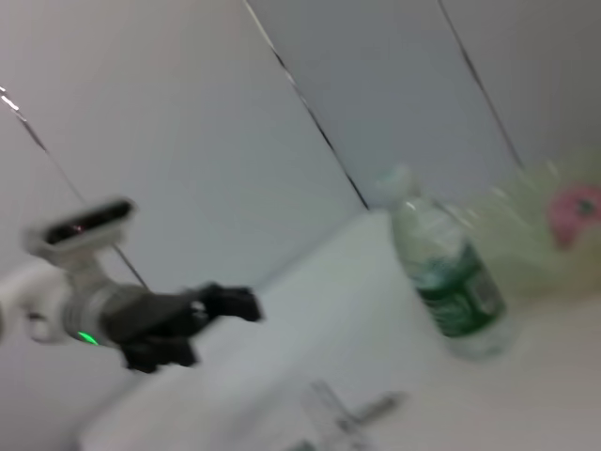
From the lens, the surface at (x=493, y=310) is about 467 millimeters away.
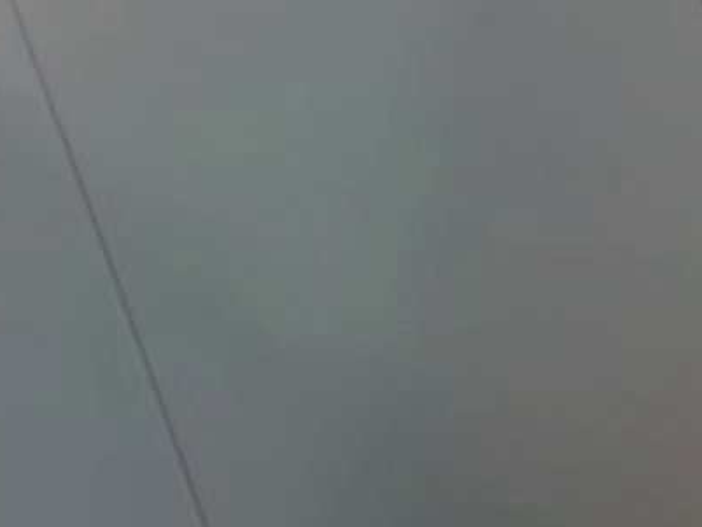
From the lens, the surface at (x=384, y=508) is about 583 millimeters away.
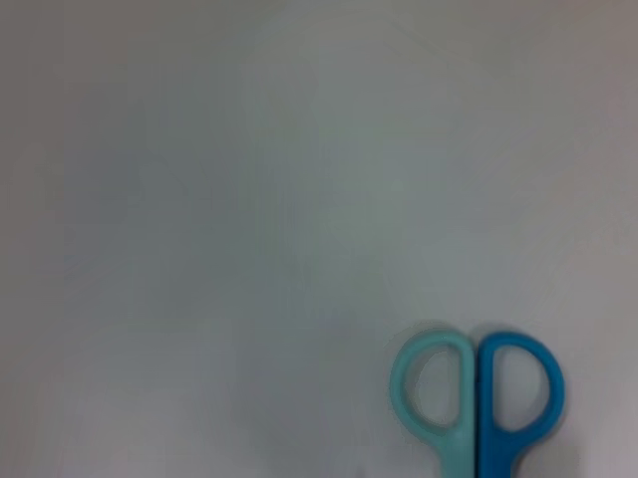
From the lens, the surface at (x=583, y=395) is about 189 millimeters away.
